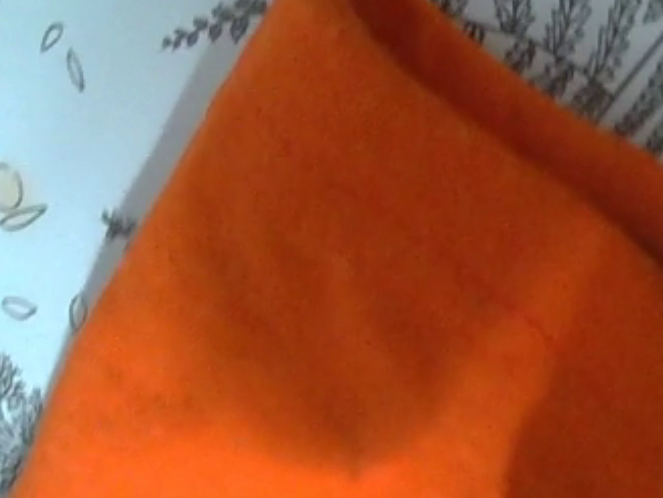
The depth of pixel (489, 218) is 8 centimeters.
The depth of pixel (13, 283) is 13 centimeters.
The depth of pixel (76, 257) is 12 centimeters.
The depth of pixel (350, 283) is 9 centimeters.
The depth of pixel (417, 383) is 9 centimeters.
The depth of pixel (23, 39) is 11 centimeters.
